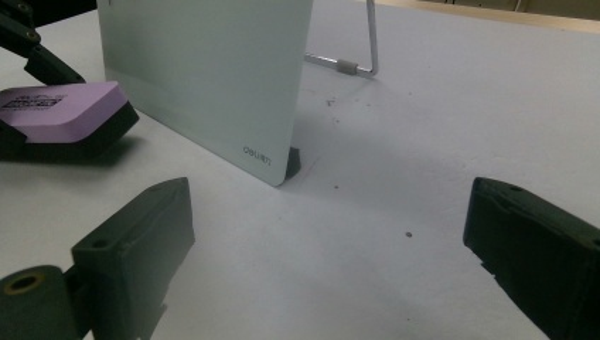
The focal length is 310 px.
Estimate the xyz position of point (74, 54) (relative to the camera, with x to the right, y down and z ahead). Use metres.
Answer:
(-0.265, -0.135, 0.359)

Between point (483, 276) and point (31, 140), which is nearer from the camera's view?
point (483, 276)

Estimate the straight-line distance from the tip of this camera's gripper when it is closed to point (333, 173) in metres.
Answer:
0.08

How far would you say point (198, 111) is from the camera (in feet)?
0.67

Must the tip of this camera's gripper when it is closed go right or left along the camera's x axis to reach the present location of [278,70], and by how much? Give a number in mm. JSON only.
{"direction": "left", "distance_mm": 20}

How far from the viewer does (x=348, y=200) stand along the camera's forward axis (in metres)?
0.17

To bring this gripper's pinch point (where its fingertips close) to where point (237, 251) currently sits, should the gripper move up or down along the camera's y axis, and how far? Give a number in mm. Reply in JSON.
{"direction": "down", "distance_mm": 34}

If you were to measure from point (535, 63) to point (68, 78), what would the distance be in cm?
37.3

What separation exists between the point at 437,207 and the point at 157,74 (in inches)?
8.15

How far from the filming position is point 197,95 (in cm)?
20.1

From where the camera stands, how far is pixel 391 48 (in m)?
0.31

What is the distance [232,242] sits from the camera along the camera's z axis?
6.11 inches

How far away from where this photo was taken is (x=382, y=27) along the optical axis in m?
0.35

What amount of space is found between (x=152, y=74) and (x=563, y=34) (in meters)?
0.38

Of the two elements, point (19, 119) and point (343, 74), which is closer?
point (19, 119)

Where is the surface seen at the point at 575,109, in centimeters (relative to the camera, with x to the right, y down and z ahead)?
(19.7, -4.3, 21.8)

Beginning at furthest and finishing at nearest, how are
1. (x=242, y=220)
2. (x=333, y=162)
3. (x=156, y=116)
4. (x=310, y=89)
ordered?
(x=310, y=89) > (x=156, y=116) > (x=333, y=162) > (x=242, y=220)

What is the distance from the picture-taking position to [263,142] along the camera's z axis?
176 millimetres

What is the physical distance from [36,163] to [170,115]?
0.10 m

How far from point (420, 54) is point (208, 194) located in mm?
242

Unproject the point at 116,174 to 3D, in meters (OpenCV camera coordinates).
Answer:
(-0.119, 0.003, 0.199)

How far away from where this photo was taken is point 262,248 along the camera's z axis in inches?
5.98

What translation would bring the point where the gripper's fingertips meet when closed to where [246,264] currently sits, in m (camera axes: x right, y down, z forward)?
(-0.034, 0.038, 0.034)

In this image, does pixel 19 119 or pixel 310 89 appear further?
pixel 310 89

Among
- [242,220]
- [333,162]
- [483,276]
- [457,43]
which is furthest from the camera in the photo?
[457,43]

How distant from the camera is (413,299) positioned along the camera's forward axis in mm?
129

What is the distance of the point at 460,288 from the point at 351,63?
206 mm
